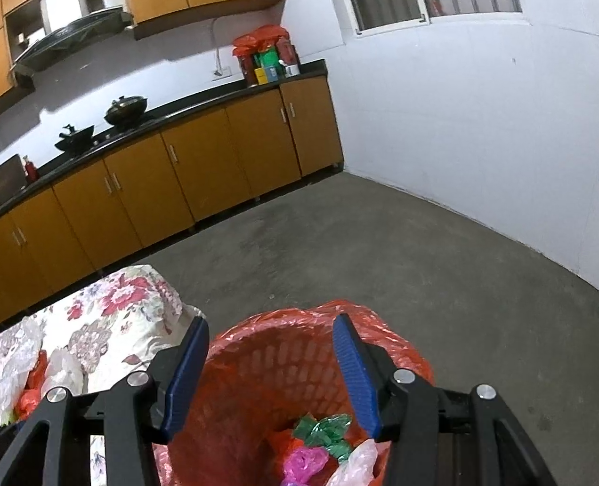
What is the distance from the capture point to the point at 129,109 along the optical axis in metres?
1.437

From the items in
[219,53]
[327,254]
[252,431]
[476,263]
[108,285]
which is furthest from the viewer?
[219,53]

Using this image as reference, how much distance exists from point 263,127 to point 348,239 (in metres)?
0.923

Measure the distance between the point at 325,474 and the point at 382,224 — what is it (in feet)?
4.139

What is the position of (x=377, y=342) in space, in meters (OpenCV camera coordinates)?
(0.086, 0.107, 0.296)

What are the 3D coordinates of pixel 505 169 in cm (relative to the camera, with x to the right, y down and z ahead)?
(90.8, -32.2, 100.9)

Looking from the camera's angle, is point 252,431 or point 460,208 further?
point 460,208

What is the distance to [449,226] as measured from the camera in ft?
4.283

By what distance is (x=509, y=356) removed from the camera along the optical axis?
2.198 feet

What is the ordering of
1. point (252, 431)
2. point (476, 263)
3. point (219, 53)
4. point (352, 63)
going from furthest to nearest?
point (219, 53)
point (352, 63)
point (476, 263)
point (252, 431)

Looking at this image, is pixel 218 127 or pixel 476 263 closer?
pixel 476 263

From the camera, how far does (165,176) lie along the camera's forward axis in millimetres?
1570

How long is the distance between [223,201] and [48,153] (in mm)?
1478

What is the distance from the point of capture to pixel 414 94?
1275 millimetres

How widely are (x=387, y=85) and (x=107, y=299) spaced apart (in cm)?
161.3

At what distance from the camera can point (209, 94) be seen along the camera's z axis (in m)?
1.967

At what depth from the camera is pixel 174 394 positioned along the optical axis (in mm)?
70

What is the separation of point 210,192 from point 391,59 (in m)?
1.340

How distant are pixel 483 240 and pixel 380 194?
0.742 meters

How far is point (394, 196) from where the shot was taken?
1.682 meters

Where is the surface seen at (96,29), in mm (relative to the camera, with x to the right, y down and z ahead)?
(-1283, -1443, 1161)

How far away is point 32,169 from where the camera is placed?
4.665ft

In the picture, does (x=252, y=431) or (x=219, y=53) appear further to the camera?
(x=219, y=53)
